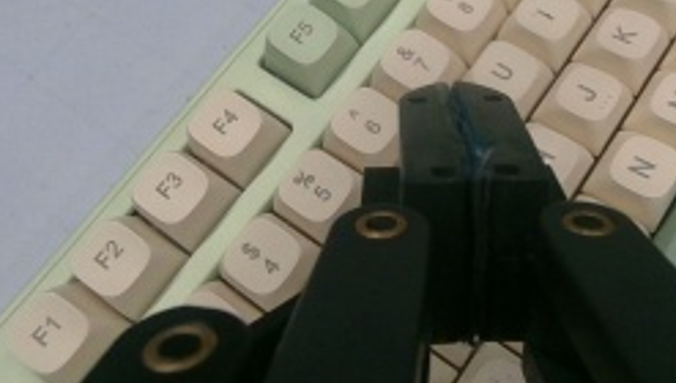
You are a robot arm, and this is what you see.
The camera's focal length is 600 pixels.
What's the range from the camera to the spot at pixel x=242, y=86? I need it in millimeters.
around 154 mm

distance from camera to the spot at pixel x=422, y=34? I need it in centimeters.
around 14.0 cm

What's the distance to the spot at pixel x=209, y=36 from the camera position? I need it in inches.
around 8.0 in

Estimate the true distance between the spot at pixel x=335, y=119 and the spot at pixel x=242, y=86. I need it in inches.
around 1.2 in

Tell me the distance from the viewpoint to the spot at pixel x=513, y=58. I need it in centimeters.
around 13.5 cm

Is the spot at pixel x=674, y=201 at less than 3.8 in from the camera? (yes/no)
no

